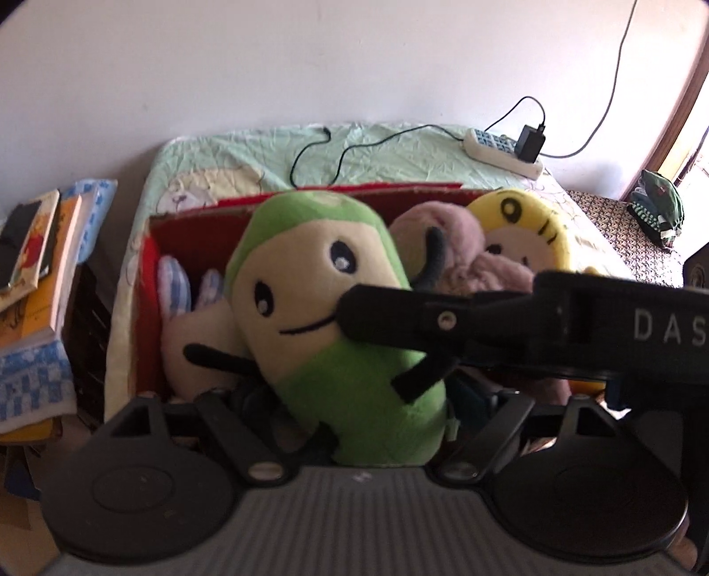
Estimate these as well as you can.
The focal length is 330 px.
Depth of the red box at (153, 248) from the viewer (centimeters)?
17.6 cm.

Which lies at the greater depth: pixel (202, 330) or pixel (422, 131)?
Pixel (422, 131).

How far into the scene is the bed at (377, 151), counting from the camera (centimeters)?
52.0 cm.

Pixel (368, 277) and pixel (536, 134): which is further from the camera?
Pixel (536, 134).

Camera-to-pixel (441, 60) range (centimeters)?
51.0 cm.

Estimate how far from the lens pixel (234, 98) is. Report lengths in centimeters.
45.9 cm.

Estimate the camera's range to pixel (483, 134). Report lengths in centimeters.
58.4 cm.

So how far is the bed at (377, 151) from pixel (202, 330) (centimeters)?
46.3 cm.

